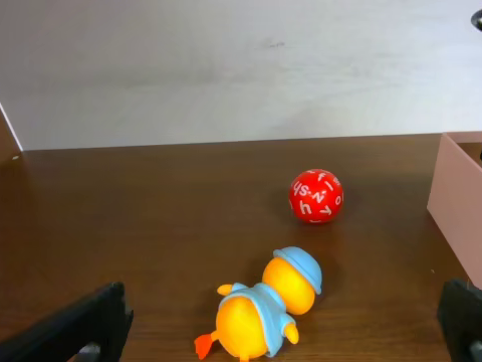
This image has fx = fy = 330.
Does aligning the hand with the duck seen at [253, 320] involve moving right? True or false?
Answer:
false
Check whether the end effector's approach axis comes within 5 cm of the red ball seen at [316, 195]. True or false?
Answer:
false
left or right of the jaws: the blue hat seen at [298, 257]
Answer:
right
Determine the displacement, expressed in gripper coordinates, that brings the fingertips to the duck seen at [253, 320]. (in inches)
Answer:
0.9 in left / 4.9 in down / 3.9 in forward
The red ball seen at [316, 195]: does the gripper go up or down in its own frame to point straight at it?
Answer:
down
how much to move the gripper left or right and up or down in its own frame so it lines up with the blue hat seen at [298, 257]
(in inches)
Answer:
0.4 in right / 4.5 in down
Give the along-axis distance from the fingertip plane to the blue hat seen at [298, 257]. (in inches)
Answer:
6.2 in
